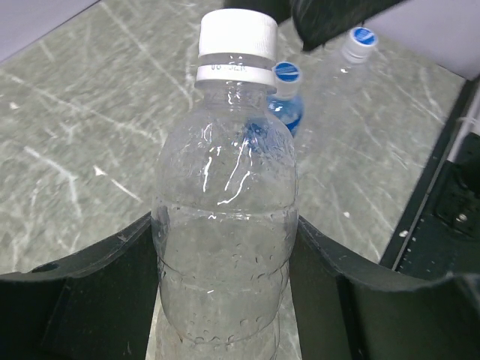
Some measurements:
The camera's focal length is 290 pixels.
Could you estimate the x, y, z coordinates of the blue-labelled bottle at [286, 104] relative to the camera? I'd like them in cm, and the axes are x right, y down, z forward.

(4.9, -8.0, 30.3)

